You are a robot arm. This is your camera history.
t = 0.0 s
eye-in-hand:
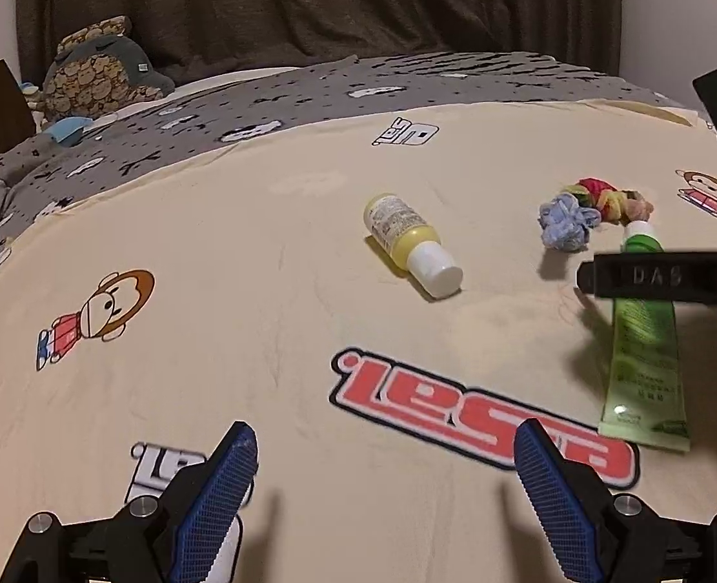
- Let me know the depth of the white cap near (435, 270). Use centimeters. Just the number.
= 20.8
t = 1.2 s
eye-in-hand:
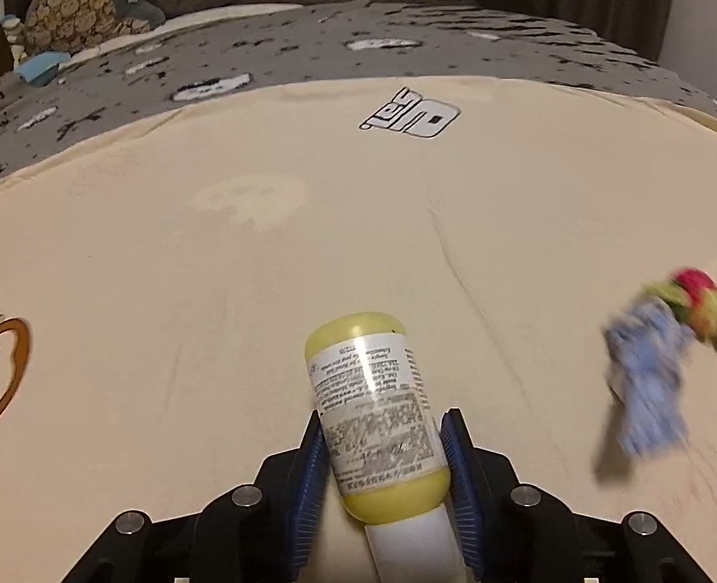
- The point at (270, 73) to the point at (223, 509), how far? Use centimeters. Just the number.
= 43.2
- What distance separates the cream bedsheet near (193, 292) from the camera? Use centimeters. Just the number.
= 17.8
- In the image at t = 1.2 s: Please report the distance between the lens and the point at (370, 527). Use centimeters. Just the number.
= 9.2
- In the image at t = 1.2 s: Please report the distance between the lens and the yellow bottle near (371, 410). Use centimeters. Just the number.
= 9.6
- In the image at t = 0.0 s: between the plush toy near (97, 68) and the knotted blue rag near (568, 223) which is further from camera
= plush toy
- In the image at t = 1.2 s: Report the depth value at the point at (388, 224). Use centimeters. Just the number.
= 20.2
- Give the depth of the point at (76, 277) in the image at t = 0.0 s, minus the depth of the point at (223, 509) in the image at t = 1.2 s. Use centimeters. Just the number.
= 24.1
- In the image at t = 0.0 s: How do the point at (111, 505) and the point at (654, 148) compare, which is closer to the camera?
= point at (111, 505)
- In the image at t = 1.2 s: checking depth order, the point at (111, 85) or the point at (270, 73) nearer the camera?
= point at (270, 73)
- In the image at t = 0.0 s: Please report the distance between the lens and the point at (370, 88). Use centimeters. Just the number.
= 65.5
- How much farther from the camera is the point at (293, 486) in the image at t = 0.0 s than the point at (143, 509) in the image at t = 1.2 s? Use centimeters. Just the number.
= 3.2
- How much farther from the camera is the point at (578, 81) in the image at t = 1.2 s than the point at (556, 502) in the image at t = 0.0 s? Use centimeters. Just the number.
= 30.6
